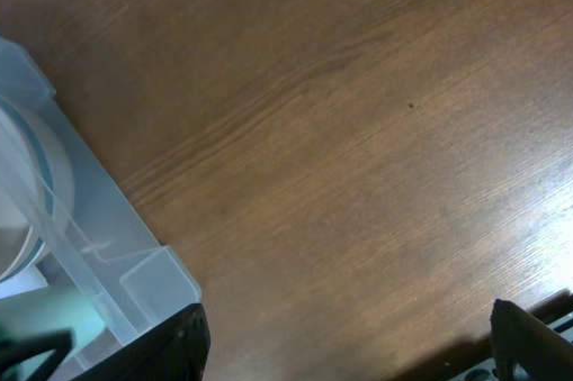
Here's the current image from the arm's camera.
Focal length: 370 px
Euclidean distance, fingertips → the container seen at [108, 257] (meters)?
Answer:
0.405 meters away.
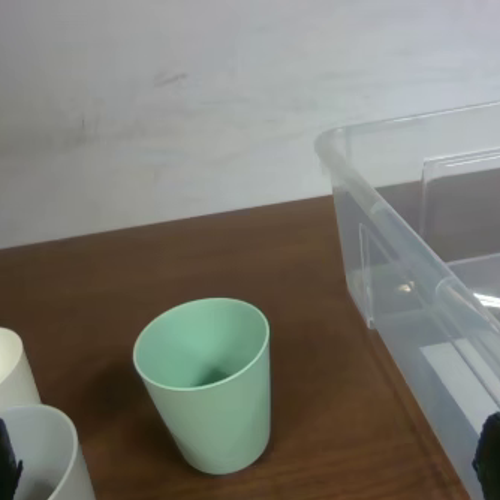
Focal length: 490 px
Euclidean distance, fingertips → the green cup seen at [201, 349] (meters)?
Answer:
0.223 meters away.
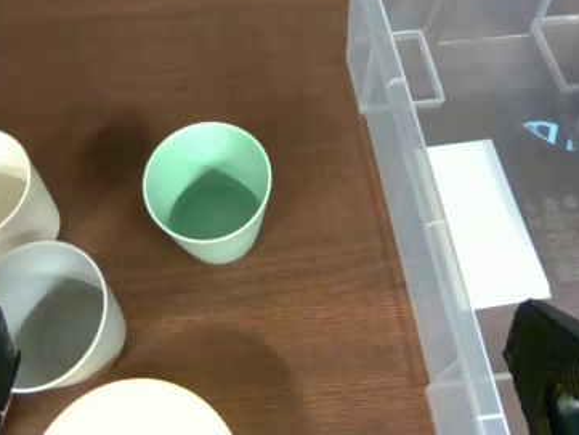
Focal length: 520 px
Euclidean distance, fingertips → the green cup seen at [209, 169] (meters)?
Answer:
0.278 meters away.
